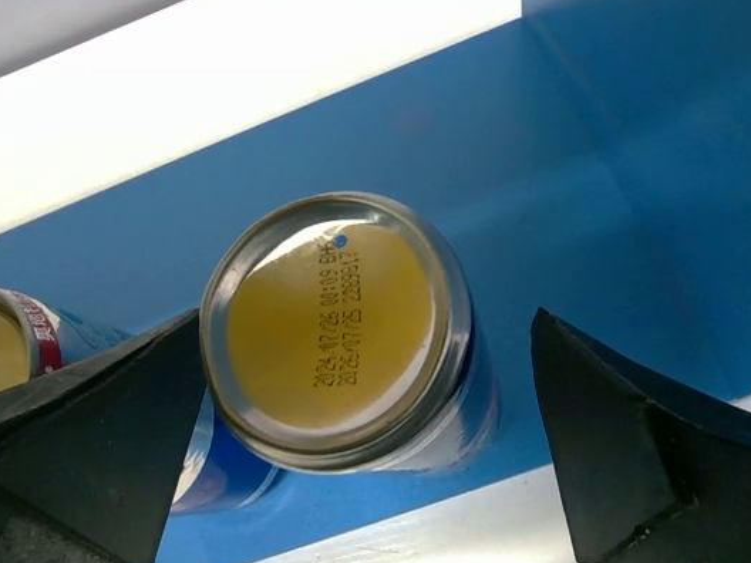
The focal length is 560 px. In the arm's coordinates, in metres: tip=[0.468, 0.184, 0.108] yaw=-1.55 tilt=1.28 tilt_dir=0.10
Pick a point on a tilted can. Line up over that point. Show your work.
Tilted can: pixel (336, 330)
Going straight down, the gripper lands at: (370, 325)
Gap right in the picture ≈ 0.006 m (measured parallel to the ground, though from here the point appears left of the landing spot)
Gap up in the picture ≈ -0.012 m
Picture right, in the arm's axes = (cos(yaw), sin(yaw)) = (cos(-1.55), sin(-1.55)) = (0.021, -1.000)
Picture up, in the arm's axes = (-sin(yaw), cos(yaw)) = (1.000, 0.021)
Move = gap right × picture right + gap up × picture up = 0.006 × (0.021, -1.000) + (-0.012) × (1.000, 0.021) = (-0.012, -0.006) m
Target = tip + move = (0.468, 0.184) + (-0.012, -0.006) = (0.456, 0.178) m
Distance to move = √((-0.012)² + (-0.006)²) = 0.013 m
Already lined up (within 0.02 m)? 0.013 < 0.02, so yes
